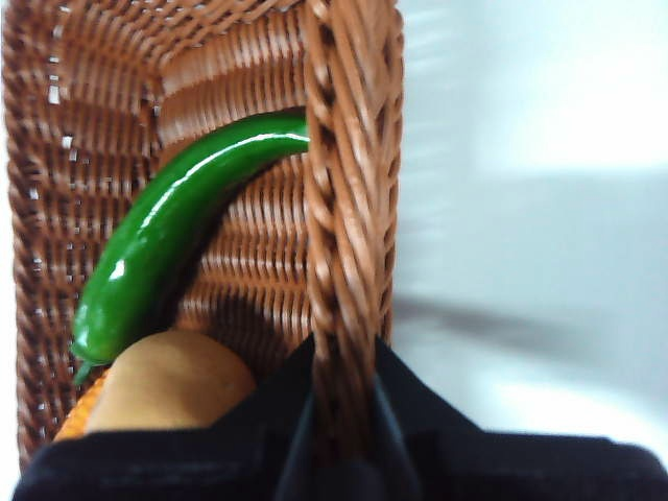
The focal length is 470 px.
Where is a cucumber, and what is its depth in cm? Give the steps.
Location: (173, 246)
Endpoints: (77, 358), (269, 112)
Span in pixels = √((269 − 77)² + (358 − 112)²) = 312 px
Physical span ≈ 11.9 cm
Depth = focal length × physical span / span in pixels = 470 × 11.9 / 312 = 17.9 cm
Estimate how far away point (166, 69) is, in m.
0.215
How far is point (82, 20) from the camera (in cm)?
20.0
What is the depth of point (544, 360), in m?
0.166
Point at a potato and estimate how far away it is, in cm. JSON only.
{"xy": [173, 381], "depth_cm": 14.0}
